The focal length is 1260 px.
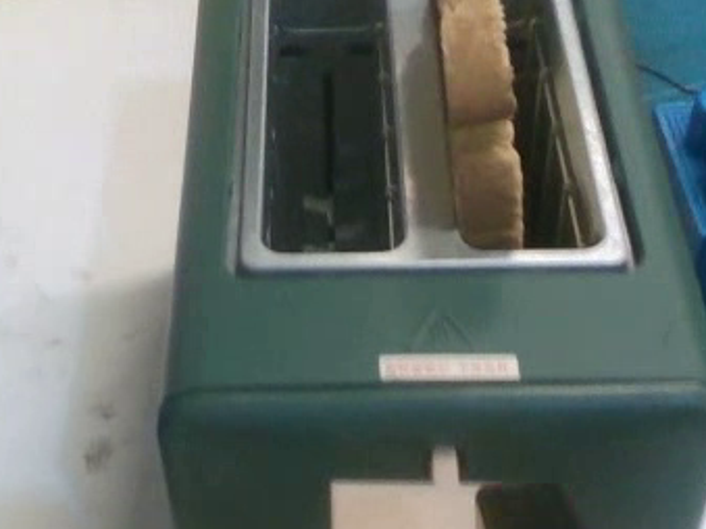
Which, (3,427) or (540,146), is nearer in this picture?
(540,146)

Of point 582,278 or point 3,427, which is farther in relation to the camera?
point 3,427

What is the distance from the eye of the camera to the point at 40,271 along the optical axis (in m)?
0.513

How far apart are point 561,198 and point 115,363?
0.207m

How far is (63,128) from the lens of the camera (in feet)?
1.901

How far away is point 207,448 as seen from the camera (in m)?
0.269

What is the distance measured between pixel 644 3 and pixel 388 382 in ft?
3.171

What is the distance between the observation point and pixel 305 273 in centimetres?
29.1

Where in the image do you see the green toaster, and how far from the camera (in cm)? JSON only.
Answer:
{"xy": [448, 411], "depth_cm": 26.6}

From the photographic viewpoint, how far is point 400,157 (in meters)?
0.324

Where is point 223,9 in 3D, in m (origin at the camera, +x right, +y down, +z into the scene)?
(-0.038, -0.074, 0.371)

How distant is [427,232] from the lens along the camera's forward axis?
30.3cm

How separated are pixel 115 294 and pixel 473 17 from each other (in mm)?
259

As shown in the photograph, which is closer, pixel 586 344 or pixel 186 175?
pixel 586 344

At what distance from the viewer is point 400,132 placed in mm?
330

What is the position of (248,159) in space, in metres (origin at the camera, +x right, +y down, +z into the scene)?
(-0.026, -0.027, 0.320)

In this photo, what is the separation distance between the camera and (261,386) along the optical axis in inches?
10.52

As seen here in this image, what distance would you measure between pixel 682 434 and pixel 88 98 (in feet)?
1.289
